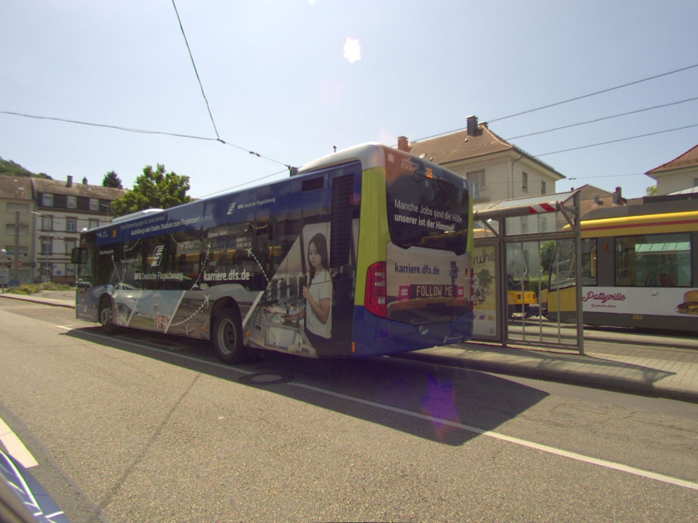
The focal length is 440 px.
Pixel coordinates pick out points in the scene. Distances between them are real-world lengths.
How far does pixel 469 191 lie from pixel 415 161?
154cm

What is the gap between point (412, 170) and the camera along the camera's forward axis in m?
5.73

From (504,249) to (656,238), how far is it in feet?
22.9

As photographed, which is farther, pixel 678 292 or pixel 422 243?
pixel 678 292

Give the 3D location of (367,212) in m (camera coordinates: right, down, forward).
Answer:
(0.23, -0.58, 5.29)

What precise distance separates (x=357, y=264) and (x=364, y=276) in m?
0.17

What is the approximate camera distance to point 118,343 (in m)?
9.88

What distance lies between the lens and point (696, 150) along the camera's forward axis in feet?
115

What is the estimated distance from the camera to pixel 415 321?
5.59m

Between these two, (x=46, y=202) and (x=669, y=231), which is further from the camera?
(x=46, y=202)

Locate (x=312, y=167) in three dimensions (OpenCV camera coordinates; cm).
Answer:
(-51, -129, 614)

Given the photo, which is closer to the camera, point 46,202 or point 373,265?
point 373,265

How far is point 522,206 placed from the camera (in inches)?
275

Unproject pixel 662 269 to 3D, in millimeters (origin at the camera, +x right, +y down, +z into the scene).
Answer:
(7474, 201, 10117)

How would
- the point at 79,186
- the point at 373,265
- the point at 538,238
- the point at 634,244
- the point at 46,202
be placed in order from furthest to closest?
the point at 79,186, the point at 46,202, the point at 634,244, the point at 538,238, the point at 373,265

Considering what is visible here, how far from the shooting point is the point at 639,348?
8796mm

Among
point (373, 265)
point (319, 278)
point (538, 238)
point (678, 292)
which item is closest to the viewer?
point (373, 265)

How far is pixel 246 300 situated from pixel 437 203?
330 centimetres

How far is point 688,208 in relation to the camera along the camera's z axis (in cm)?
999

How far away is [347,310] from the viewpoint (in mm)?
5416

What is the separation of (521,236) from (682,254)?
4.90 metres

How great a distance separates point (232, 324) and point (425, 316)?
331 cm

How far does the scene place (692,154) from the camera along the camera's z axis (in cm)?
3494
